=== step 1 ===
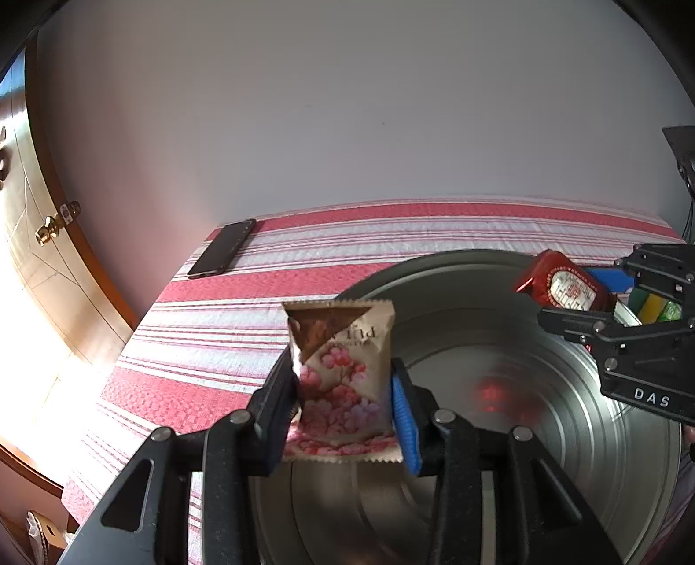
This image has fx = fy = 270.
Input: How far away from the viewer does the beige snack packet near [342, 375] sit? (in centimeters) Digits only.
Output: 9.3
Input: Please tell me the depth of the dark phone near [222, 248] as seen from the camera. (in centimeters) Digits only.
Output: 38.5
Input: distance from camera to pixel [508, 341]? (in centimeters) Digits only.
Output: 17.5
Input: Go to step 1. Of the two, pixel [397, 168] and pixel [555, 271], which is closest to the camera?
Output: pixel [555, 271]
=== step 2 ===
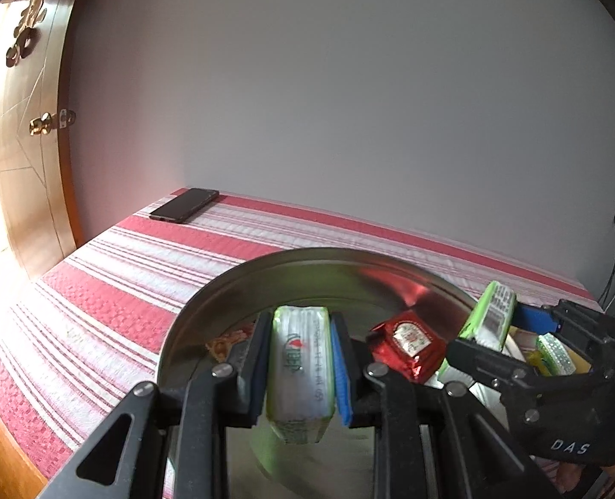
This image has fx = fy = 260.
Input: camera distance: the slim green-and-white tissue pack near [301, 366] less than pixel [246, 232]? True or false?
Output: True.
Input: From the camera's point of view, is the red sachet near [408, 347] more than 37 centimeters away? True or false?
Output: False.
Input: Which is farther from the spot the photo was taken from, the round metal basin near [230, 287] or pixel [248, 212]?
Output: pixel [248, 212]
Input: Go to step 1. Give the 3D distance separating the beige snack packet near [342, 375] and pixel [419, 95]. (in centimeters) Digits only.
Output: 40.3
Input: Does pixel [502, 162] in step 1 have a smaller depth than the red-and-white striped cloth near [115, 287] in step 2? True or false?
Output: False.
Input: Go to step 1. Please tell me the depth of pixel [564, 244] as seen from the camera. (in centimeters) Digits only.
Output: 26.9
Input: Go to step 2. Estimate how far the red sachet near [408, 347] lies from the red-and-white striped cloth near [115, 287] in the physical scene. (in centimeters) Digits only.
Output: 30.2
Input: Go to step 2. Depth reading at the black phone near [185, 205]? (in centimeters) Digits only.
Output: 43.0
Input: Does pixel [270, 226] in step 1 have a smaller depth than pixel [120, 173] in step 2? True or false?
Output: True.
